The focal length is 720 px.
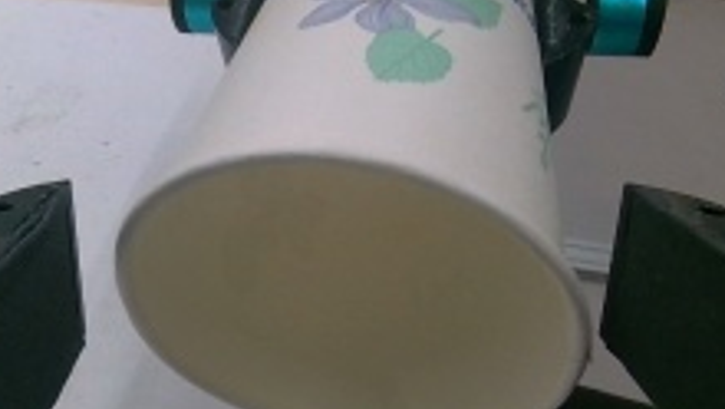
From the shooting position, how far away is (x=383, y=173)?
0.275ft

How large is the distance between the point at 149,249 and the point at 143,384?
137 mm

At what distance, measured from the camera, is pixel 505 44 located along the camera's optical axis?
0.112 m

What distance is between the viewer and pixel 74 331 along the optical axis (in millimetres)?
99

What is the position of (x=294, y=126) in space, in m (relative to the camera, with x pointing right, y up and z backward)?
(-0.008, 0.009, -0.087)

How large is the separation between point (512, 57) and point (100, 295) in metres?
0.185

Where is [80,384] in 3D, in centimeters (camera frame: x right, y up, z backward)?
(-8.8, -5.6, -21.4)

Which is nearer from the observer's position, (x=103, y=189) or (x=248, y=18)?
(x=248, y=18)

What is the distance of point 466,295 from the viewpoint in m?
0.093

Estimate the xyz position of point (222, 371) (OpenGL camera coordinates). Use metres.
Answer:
(-0.022, -0.026, -0.110)

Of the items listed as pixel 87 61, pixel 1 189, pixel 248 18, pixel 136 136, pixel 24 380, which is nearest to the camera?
pixel 24 380

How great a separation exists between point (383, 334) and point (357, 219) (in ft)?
0.066

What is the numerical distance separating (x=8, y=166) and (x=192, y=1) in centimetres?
19.3

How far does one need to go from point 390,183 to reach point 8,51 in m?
0.378

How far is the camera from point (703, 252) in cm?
9.0

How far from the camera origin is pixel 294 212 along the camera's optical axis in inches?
3.53

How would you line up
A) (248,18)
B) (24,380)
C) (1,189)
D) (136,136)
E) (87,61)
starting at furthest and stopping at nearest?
(87,61)
(136,136)
(1,189)
(248,18)
(24,380)

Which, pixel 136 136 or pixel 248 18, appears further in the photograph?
pixel 136 136

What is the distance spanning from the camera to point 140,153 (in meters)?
0.322

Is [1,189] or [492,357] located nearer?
[492,357]

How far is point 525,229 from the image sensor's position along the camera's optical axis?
3.39 inches

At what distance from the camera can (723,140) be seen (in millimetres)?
1676

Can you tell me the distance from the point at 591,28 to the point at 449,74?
5.2cm
